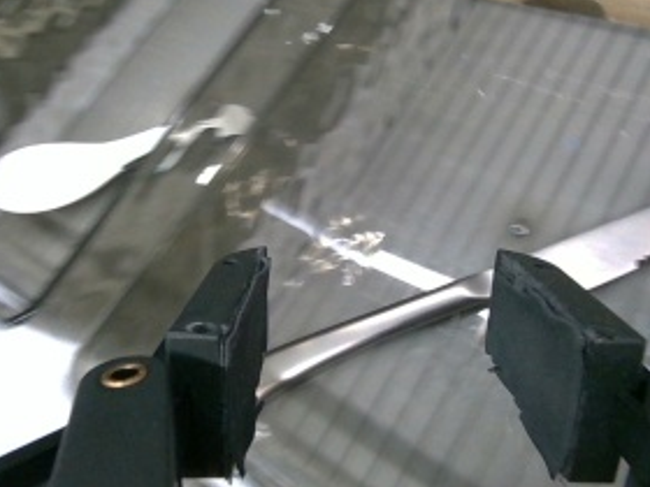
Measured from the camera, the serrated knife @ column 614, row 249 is 18.3 cm away.
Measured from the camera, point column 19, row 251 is 26.5 cm away.
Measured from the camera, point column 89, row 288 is 15.8 cm away.
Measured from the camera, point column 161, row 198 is 16.6 cm away.
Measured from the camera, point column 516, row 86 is 22.9 cm away.
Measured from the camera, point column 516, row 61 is 23.6 cm away.
